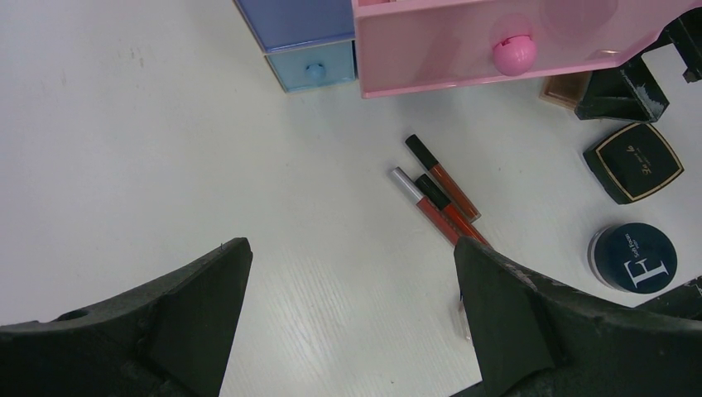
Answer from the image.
What width must the gripper clear to close on the pink knob?

Approx. 1.9 cm

